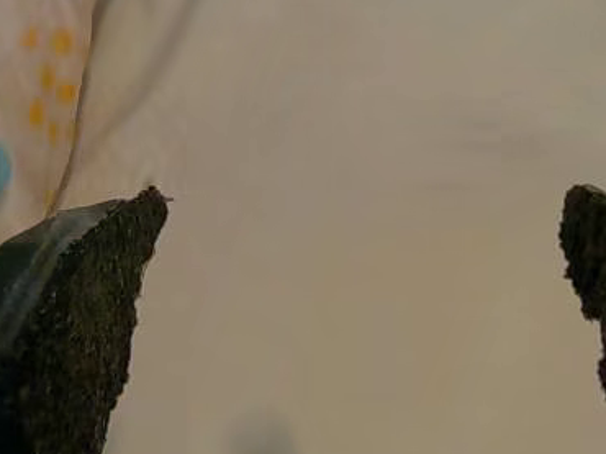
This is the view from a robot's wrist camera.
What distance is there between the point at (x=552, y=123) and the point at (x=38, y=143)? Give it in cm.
30 cm

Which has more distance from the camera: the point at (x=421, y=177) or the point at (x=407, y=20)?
the point at (x=407, y=20)

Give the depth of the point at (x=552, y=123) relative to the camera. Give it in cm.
40 cm

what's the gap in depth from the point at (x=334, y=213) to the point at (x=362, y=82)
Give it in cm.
6 cm

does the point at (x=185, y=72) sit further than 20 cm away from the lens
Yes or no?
yes

